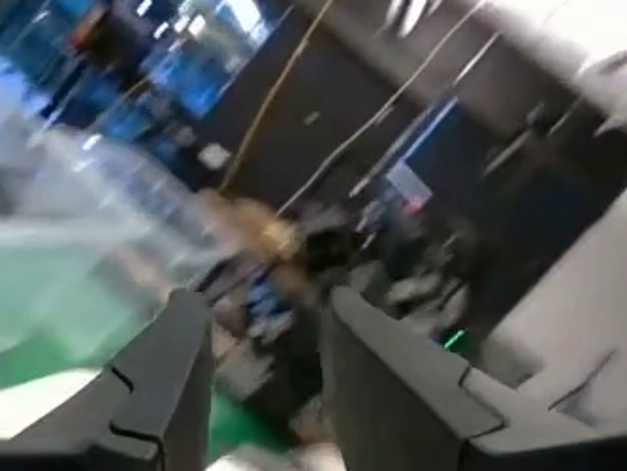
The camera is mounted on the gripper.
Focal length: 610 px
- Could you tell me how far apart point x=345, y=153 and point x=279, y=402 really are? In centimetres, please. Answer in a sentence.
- My estimate is 362 centimeters.
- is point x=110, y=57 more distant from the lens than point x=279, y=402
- Yes
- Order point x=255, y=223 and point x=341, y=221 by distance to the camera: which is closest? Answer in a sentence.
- Point x=341, y=221 is nearer.
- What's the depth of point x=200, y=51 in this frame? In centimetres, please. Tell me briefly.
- Estimated at 432 centimeters.
